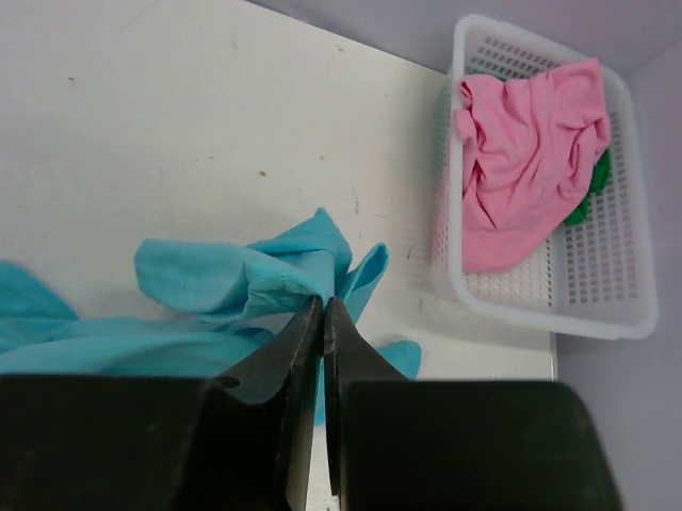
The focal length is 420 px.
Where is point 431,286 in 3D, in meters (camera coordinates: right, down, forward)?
(0.105, 0.029, 0.491)

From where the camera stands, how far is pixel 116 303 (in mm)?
380

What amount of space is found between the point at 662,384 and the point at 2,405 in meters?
0.565

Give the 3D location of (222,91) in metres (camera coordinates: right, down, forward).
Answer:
(-0.133, -0.191, 0.463)

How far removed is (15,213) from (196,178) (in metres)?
0.161

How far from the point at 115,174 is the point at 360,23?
0.349 m

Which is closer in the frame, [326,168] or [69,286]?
[69,286]

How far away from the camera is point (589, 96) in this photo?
511 millimetres

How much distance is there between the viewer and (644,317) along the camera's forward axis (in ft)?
1.487

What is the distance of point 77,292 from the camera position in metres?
0.372

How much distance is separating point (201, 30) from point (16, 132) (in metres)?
0.221

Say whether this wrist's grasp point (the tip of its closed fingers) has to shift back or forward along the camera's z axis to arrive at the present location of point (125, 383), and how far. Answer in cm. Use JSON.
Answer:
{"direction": "back", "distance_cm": 11.5}

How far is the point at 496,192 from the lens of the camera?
47.2cm

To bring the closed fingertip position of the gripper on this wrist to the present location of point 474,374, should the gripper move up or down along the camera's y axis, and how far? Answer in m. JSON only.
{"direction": "down", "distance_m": 0.114}

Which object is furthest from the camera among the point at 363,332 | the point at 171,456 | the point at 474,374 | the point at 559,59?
the point at 559,59

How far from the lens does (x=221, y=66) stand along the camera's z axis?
0.469 meters

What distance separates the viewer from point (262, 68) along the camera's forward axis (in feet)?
1.595

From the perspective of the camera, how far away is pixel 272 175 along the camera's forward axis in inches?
18.06

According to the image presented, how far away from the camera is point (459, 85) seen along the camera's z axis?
43.3 cm

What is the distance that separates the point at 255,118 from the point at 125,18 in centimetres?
17.2

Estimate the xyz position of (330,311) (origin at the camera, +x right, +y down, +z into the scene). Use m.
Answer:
(-0.003, 0.016, 0.131)

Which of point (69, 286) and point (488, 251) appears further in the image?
point (488, 251)

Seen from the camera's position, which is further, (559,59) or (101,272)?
(559,59)

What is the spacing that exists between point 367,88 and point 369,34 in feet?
0.253

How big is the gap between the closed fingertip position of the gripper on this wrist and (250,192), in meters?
0.323

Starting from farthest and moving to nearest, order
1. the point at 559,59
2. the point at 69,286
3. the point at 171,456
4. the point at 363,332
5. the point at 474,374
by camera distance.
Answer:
the point at 559,59, the point at 474,374, the point at 363,332, the point at 69,286, the point at 171,456

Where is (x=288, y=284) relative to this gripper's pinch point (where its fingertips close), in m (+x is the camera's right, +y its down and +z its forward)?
(-0.014, -0.008, 0.011)
